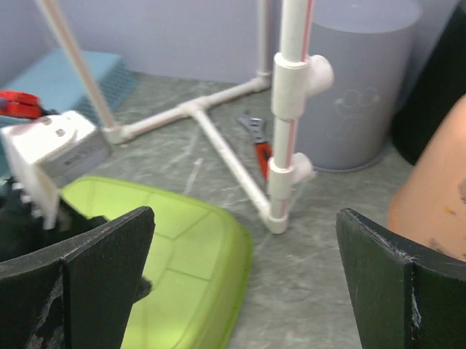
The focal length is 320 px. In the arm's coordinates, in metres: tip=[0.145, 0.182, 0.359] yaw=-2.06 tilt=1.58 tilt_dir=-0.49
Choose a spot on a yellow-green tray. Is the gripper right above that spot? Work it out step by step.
Yellow-green tray: at (198, 262)
Where the gripper would land: below the image
Error right in the image: about -0.088 m
Error up in the image: about 0.104 m
Image right, in the arm's axes = (cos(yaw), sin(yaw)) = (cos(-2.06), sin(-2.06)) = (-0.470, -0.883)
Image up, in the arm's axes = (-sin(yaw), cos(yaw)) = (0.883, -0.470)
Move = error right * image right + error up * image up = -0.088 * (-0.470, -0.883) + 0.104 * (0.883, -0.470) = (0.133, 0.029) m
Goal = tip + move = (0.145, 0.182) + (0.133, 0.029) = (0.278, 0.211) m
Length of the move = sqrt(0.133^2 + 0.029^2) = 0.136 m
Lined up (within 0.02 m)? 0.136 >= 0.02, so no
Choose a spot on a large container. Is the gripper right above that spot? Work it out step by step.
Large container: at (363, 28)
Where the gripper would land: below the image
Error right in the image: about 0.149 m
Error up in the image: about 0.361 m
Image right, in the arm's axes = (cos(yaw), sin(yaw)) = (cos(-2.06), sin(-2.06)) = (-0.470, -0.883)
Image up, in the arm's axes = (-sin(yaw), cos(yaw)) = (0.883, -0.470)
Move = error right * image right + error up * image up = 0.149 * (-0.470, -0.883) + 0.361 * (0.883, -0.470) = (0.249, -0.301) m
Goal = tip + move = (0.145, 0.182) + (0.249, -0.301) = (0.394, -0.119) m
Length of the move = sqrt(0.249^2 + (-0.301)^2) = 0.391 m
Lined up (within 0.02 m)? 0.391 >= 0.02, so no
